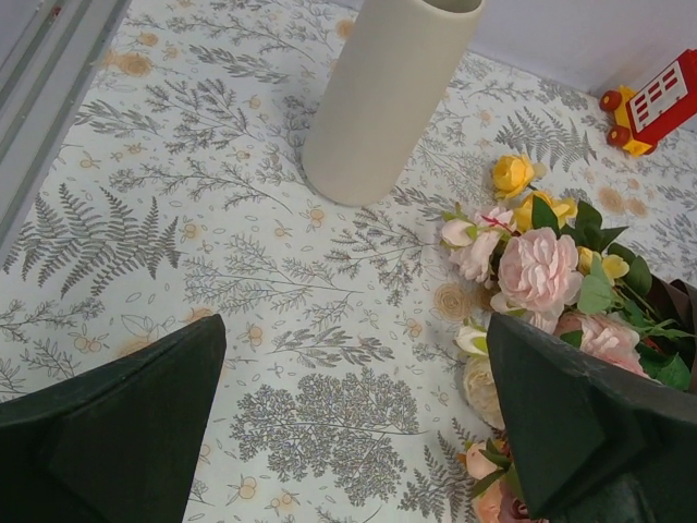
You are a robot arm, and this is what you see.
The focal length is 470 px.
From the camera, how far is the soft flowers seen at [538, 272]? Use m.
about 0.379 metres
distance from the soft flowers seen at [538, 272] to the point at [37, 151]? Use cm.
about 44.0 centimetres
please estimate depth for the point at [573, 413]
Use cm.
about 8.8 centimetres
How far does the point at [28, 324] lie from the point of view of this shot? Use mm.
about 350 millimetres
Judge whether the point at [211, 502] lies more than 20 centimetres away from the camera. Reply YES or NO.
YES
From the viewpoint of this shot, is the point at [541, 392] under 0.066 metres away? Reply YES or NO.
NO
